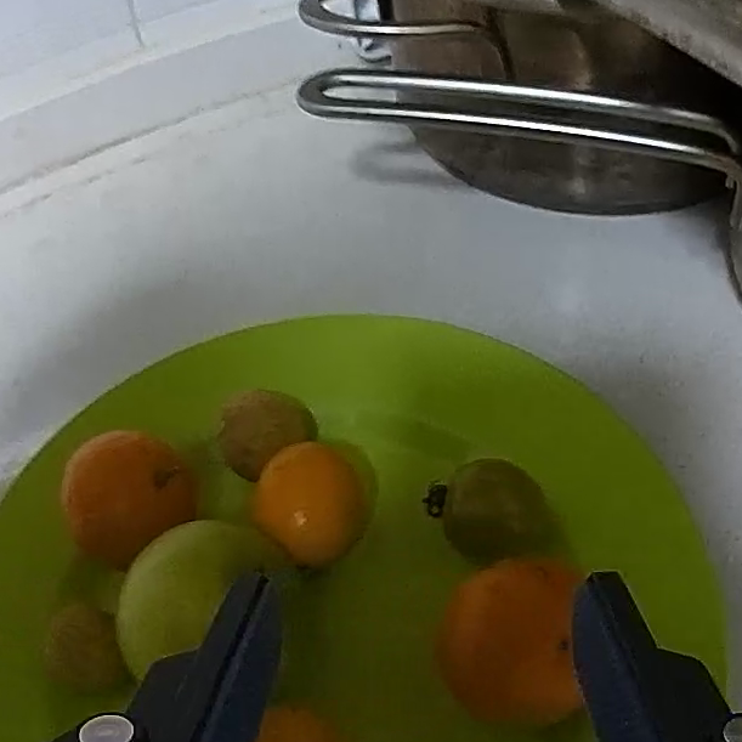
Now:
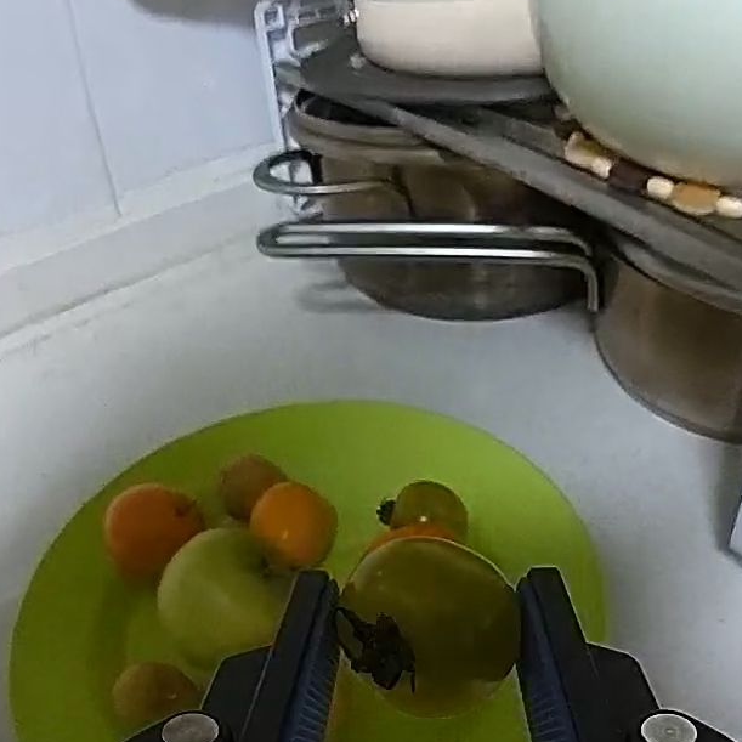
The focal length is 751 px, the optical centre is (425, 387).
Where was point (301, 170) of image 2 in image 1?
[368, 5]
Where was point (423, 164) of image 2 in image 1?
[528, 9]
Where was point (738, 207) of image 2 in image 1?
out of view
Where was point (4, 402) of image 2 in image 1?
out of view
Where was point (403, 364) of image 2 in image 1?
[479, 264]
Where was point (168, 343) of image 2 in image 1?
[186, 210]
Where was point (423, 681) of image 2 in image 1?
moved
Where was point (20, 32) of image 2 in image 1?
out of view
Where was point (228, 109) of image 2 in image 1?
out of view
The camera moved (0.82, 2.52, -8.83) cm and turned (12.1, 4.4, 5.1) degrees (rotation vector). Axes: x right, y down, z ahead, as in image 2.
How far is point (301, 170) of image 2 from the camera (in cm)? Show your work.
Same point in image 1: (368, 5)
Lens distortion: too large to triangulate
Depth by eye ≈ 42.0 cm
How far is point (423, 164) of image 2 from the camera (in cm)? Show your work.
Same point in image 1: (528, 9)
Lens distortion: too large to triangulate
Depth by eye ≈ 35.0 cm
